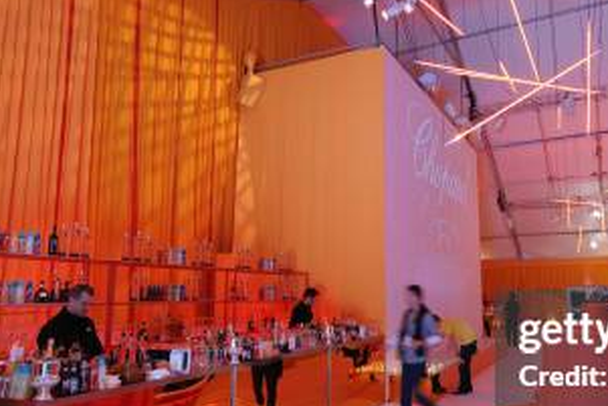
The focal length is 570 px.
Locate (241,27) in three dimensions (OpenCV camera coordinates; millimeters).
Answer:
(-870, -2609, 8706)

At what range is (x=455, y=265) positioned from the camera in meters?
10.4

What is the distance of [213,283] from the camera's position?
7.42m

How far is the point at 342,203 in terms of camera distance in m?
7.51

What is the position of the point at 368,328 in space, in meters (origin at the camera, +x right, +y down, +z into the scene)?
(0.81, 1.52, 6.82)

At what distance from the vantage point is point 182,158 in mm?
7576

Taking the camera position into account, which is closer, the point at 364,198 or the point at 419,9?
the point at 364,198

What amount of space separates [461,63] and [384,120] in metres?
5.28

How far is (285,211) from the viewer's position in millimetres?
7988

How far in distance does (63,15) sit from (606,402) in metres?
6.23

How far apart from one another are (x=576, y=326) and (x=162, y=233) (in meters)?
5.02

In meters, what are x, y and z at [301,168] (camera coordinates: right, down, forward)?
(0.02, -0.47, 7.97)

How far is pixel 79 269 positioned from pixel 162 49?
3003mm

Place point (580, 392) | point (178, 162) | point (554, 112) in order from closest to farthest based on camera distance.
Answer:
1. point (580, 392)
2. point (178, 162)
3. point (554, 112)

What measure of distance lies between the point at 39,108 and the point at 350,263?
3.84m

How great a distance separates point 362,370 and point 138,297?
290 cm

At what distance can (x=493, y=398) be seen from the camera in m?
6.95

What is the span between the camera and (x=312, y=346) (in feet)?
18.5

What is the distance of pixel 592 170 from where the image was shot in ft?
48.9

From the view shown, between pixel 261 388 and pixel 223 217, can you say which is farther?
pixel 223 217

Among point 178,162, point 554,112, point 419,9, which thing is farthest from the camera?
point 554,112

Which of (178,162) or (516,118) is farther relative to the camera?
(516,118)

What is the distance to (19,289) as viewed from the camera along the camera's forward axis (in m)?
4.98
